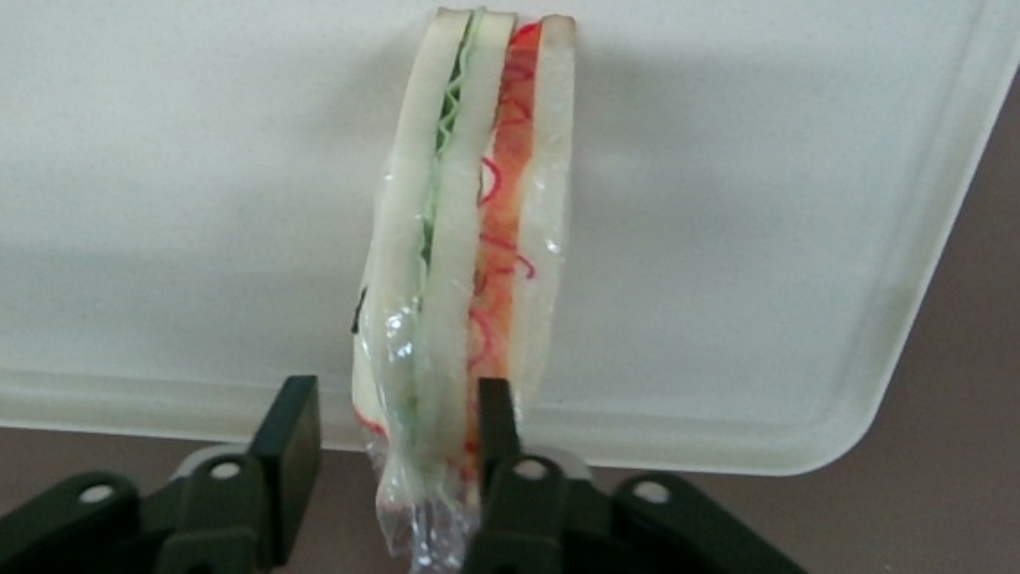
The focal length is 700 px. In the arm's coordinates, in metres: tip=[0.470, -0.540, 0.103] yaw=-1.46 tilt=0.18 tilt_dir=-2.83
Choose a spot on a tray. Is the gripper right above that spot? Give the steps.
Tray: pixel (144, 75)
Spot straight below the gripper: (400, 412)
Gap right in the picture ~ -0.085 m
Gap up in the picture ~ 0.064 m
Picture right, in the arm's axes = (cos(yaw), sin(yaw)) = (cos(-1.46), sin(-1.46)) = (0.111, -0.994)
Picture up, in the arm's axes = (-sin(yaw), cos(yaw)) = (0.994, 0.111)
Move = gap right * picture right + gap up * picture up = -0.085 * (0.111, -0.994) + 0.064 * (0.994, 0.111) = (0.054, 0.092) m
Goal = tip + move = (0.470, -0.540) + (0.054, 0.092) = (0.524, -0.448) m
Length of the move = sqrt(0.054**2 + 0.092**2) = 0.107 m
Lined up (within 0.02 m)? 0.107 >= 0.02, so no
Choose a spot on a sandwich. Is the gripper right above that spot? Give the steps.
Sandwich: pixel (467, 235)
Spot straight below the gripper: (400, 412)
Gap right in the picture ~ 0.017 m
Gap up in the picture ~ 0.039 m
Picture right, in the arm's axes = (cos(yaw), sin(yaw)) = (cos(-1.46), sin(-1.46)) = (0.111, -0.994)
Picture up, in the arm's axes = (-sin(yaw), cos(yaw)) = (0.994, 0.111)
Move = gap right * picture right + gap up * picture up = 0.017 * (0.111, -0.994) + 0.039 * (0.994, 0.111) = (0.041, -0.013) m
Goal = tip + move = (0.470, -0.540) + (0.041, -0.013) = (0.511, -0.553) m
Length of the move = sqrt(0.041**2 + (-0.013)**2) = 0.043 m
Lined up (within 0.02 m)? 0.043 >= 0.02, so no
